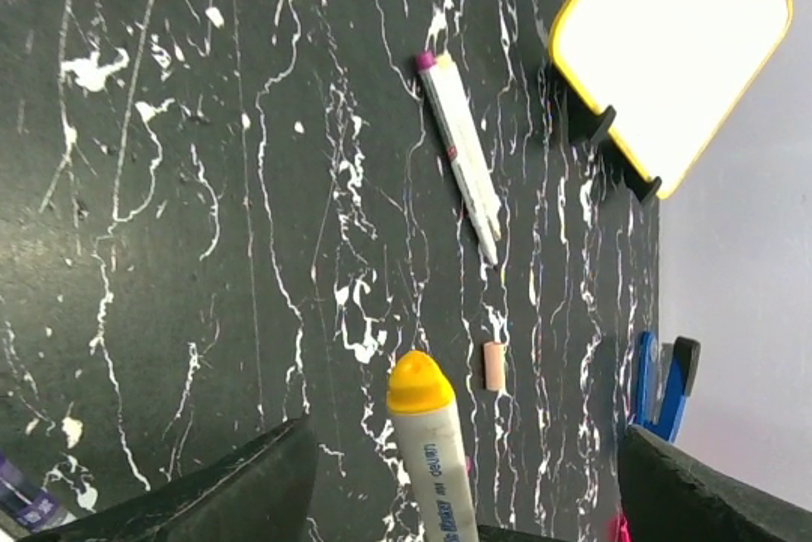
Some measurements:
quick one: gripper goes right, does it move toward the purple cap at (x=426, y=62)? no
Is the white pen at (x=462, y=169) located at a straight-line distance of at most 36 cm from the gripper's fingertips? yes
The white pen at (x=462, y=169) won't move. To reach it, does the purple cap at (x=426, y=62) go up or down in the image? down
